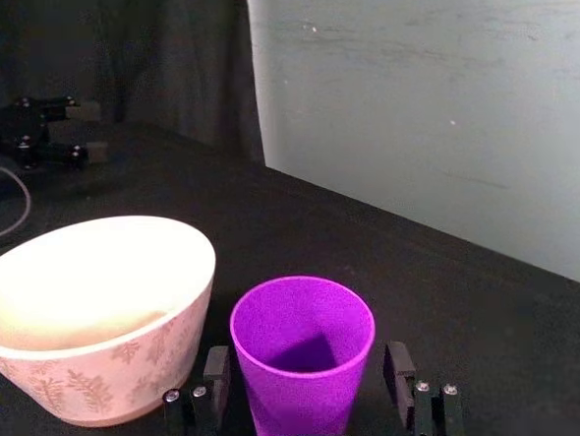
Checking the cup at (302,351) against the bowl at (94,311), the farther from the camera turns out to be the bowl.
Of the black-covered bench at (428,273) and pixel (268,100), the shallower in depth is the black-covered bench at (428,273).
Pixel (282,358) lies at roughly 22.1 centimetres from the camera.
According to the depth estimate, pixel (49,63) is 71.9 centimetres from the camera.
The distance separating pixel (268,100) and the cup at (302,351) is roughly 82.2 centimetres.
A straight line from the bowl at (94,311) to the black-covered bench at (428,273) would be 27.4 centimetres long.
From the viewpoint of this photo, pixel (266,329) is 21.1 centimetres away.
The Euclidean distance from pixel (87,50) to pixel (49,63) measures 7.6 centimetres.
